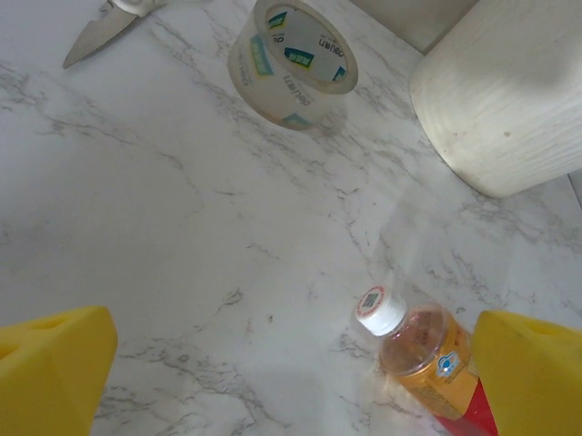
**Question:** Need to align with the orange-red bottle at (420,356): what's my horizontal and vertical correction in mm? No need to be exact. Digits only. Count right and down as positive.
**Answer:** 78, 110

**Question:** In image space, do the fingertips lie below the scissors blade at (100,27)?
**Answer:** yes

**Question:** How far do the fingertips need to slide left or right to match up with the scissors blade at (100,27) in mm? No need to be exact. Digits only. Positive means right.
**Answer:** -132

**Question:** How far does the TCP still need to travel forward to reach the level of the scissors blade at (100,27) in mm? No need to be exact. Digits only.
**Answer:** 198

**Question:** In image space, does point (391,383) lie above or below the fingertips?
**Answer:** below

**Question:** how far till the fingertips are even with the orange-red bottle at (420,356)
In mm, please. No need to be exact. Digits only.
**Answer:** 80

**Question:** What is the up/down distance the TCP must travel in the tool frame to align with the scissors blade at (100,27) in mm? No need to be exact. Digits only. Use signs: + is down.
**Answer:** -67

